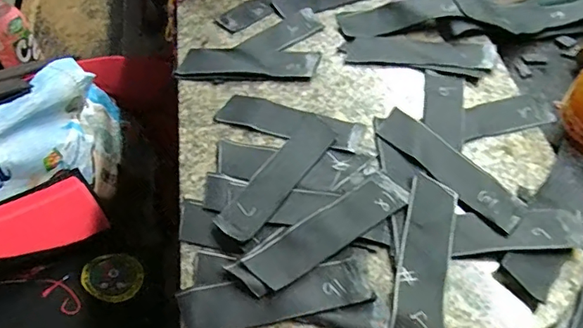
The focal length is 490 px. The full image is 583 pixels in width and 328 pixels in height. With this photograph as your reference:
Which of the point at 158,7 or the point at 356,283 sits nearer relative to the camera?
the point at 356,283

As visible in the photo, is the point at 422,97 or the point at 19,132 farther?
the point at 19,132

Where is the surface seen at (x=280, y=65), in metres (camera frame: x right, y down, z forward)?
(-0.009, -0.085, 0.420)

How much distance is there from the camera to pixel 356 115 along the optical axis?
1.279 feet

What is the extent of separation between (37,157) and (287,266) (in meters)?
0.342

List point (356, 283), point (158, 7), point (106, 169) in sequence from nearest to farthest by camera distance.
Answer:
point (356, 283) < point (106, 169) < point (158, 7)

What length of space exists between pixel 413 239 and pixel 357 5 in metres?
0.239

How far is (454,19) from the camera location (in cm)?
43.2

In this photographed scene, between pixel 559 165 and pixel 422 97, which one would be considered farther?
pixel 422 97

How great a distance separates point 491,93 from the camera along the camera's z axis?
401 millimetres

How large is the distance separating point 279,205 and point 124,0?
76.0 centimetres

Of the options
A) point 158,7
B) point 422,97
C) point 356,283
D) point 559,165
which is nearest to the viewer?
point 356,283

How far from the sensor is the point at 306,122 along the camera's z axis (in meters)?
0.384

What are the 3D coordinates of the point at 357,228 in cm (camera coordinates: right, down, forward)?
(4.3, 4.2, 32.8)

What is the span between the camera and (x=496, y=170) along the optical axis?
0.361 m

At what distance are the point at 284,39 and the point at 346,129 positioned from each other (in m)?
0.113

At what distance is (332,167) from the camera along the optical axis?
0.357 meters

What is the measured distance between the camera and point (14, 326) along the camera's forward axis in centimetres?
48.7

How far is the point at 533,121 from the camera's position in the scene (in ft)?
1.257

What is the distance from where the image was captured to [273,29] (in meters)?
0.447

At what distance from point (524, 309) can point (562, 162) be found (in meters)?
0.115

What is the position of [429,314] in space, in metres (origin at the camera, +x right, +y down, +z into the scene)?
(0.080, 0.087, 0.299)

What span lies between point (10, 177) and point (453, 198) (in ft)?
1.406
